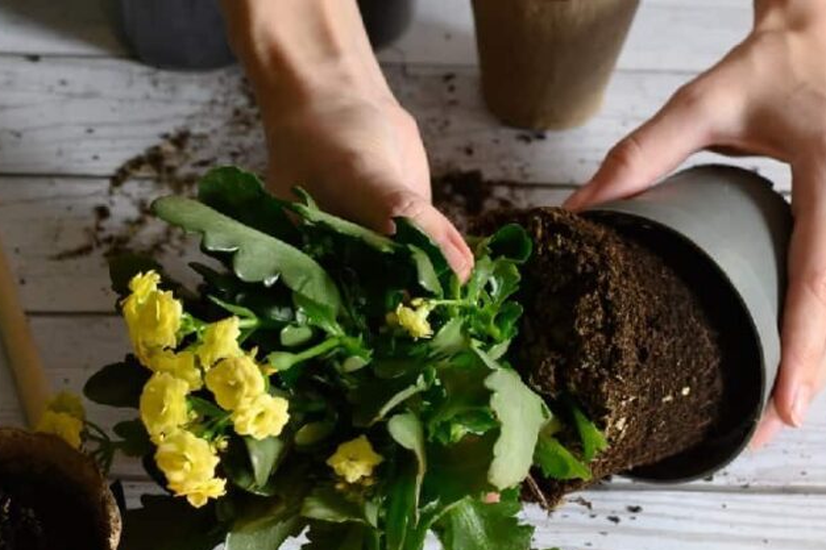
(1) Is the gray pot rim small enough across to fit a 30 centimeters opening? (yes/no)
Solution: yes
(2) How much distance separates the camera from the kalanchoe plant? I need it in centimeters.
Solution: 79.6 centimeters.
